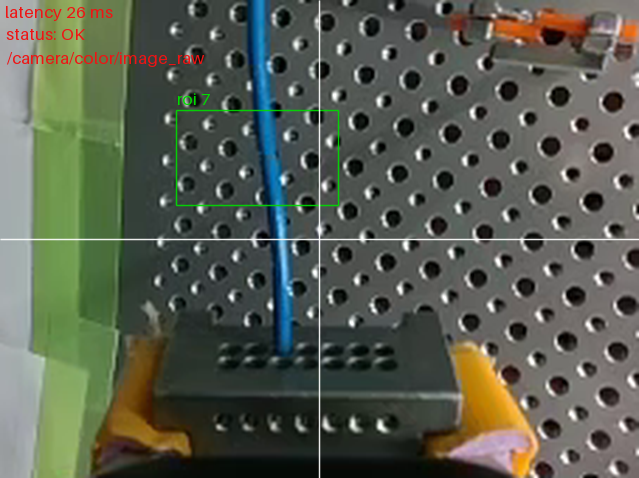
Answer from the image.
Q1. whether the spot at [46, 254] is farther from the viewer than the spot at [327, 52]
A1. Yes

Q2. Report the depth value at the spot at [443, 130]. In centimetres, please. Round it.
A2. 36 cm

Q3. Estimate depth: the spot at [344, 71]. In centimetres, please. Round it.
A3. 37 cm

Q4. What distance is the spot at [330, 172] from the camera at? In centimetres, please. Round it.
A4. 38 cm

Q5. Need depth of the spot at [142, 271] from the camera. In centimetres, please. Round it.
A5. 42 cm

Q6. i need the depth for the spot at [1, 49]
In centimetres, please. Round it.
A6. 42 cm

